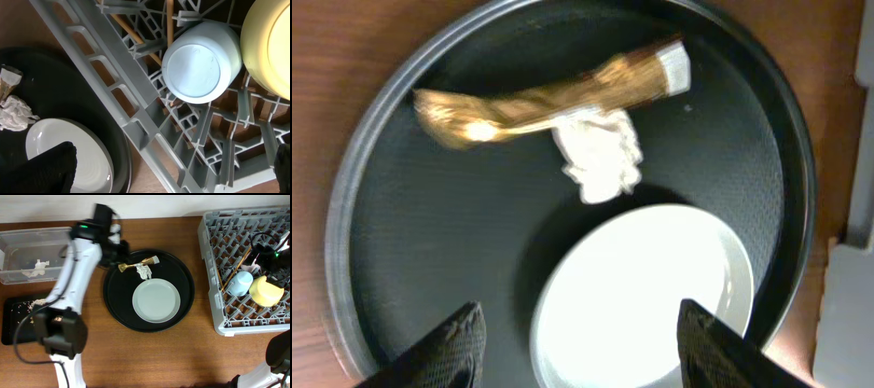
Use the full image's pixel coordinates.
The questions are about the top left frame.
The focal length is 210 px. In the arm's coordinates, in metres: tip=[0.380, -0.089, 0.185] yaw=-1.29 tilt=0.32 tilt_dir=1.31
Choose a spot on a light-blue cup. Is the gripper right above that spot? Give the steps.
Light-blue cup: pixel (199, 68)
Where the gripper would land: (202, 93)
Gap right in the image ≈ -0.003 m
Gap up in the image ≈ 0.021 m
Image right, in the arm's axes = (cos(yaw), sin(yaw)) = (cos(-1.29), sin(-1.29)) = (0.277, -0.961)
Image up, in the arm's axes = (-sin(yaw), cos(yaw)) = (0.961, 0.277)
Move = gap right × image right + gap up × image up = -0.003 × (0.277, -0.961) + 0.021 × (0.961, 0.277) = (0.019, 0.009) m
Target = tip + move = (0.380, -0.089) + (0.019, 0.009) = (0.399, -0.080) m
Length of the move = √(0.019² + 0.009²) = 0.021 m
Lined up (within 0.02 m)? 0.021 ≥ 0.02, so no
